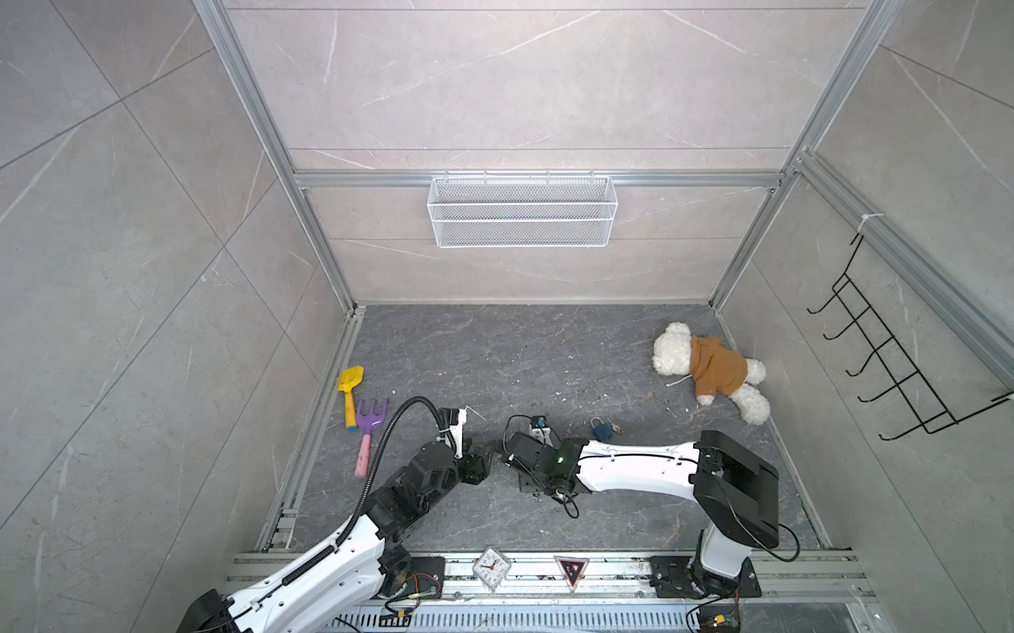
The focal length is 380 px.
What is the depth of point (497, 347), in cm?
111.8
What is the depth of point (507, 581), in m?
0.75
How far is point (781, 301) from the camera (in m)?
1.00
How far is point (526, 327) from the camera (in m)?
1.17
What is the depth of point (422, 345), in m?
1.13
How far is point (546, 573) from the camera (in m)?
0.76
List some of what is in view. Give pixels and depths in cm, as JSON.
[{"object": "small white clock", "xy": [492, 568], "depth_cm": 74.7}, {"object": "red triangle warning sign", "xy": [572, 568], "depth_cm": 75.4}, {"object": "white teddy bear brown hoodie", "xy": [714, 368], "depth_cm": 97.8}, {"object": "yellow toy shovel", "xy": [351, 377], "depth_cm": 103.3}, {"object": "purple pink toy rake", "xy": [373, 420], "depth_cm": 95.7}]
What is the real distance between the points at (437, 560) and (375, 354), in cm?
58.3
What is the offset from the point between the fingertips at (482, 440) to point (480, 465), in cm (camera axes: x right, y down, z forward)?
0.5, 2.4, -8.9
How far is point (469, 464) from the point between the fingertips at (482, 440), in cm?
10.6
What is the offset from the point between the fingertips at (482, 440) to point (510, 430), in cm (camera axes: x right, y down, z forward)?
5.8, 1.5, 14.4
